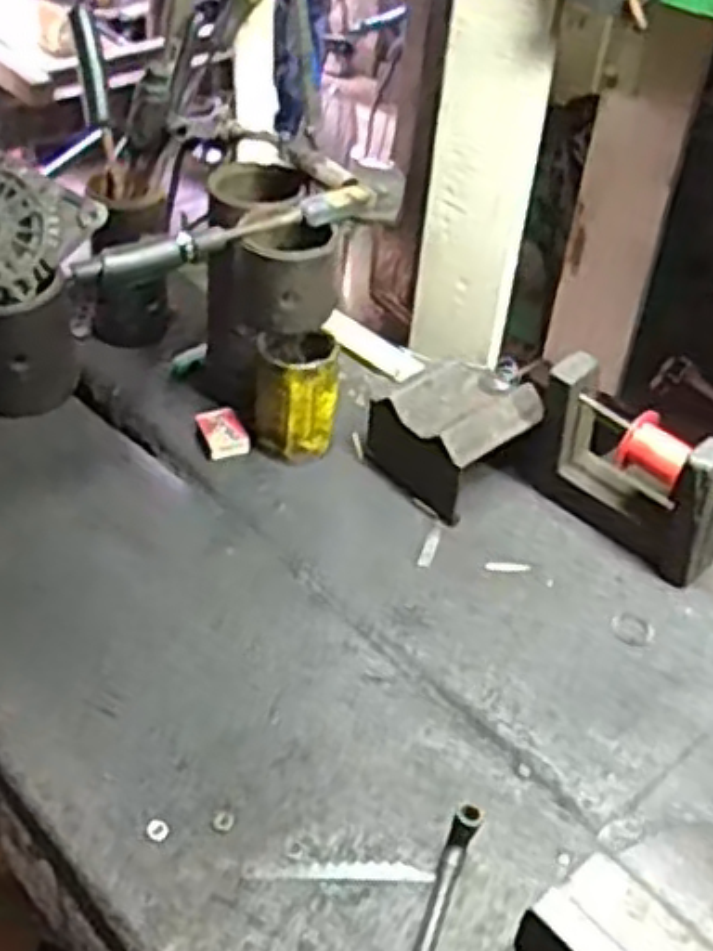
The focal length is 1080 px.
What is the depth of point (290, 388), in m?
0.976
